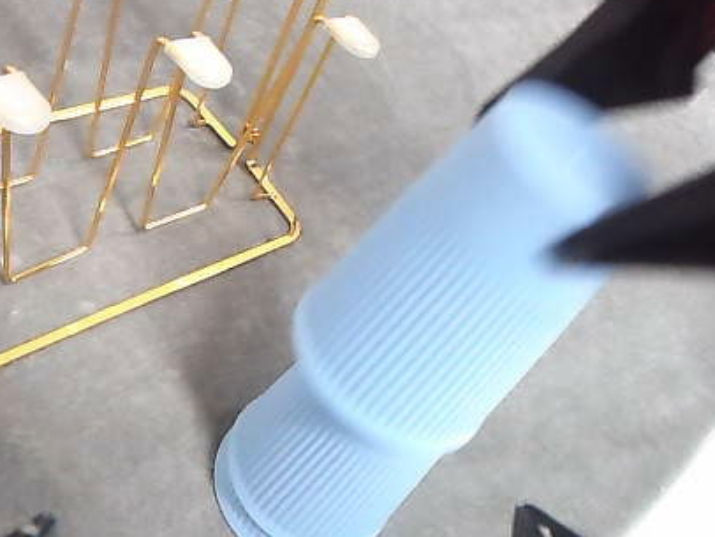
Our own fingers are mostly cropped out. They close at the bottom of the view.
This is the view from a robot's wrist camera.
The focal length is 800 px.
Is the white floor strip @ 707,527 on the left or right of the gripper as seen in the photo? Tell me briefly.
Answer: Right for the white floor strip @ 707,527.
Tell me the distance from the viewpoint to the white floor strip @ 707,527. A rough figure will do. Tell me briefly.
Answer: Looks like 19 in.
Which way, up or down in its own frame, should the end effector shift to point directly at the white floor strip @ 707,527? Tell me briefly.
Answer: The gripper should go down.
